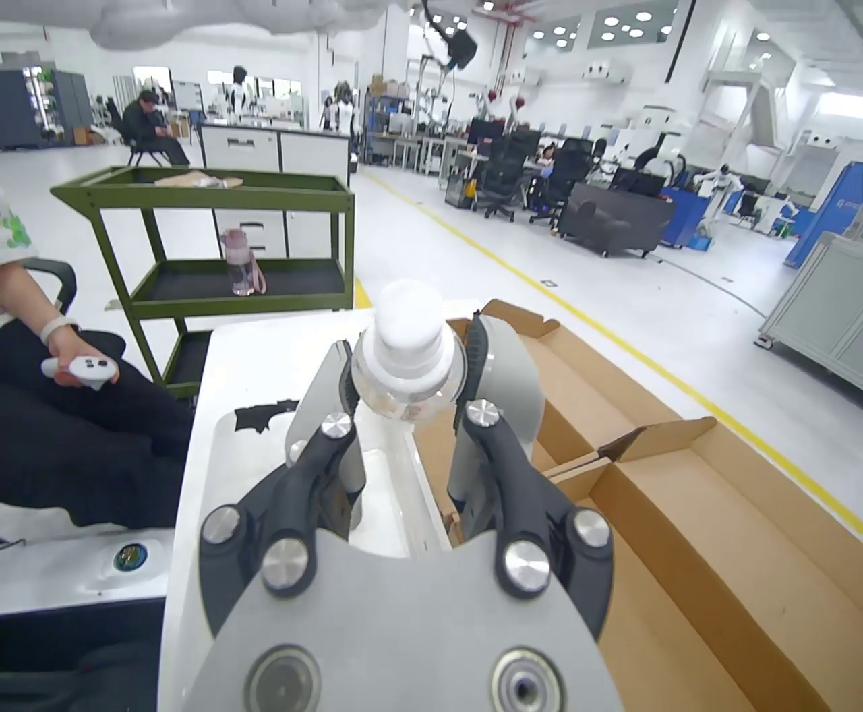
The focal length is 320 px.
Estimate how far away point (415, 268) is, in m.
2.459
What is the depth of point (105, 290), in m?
1.721
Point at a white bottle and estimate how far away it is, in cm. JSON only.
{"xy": [391, 384], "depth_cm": 9.7}
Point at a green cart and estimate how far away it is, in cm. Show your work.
Position in the image: (175, 290)
Edge pixels: (117, 294), (333, 177)
Span in pixels = √((333 − 117)² + (294 − 177)²) = 246 px
Actual span ≈ 73.6 cm
Depth = focal length × actual span ÷ span in pixels = 320 × 73.6 ÷ 246 = 95.7 cm
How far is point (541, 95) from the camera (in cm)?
570.7
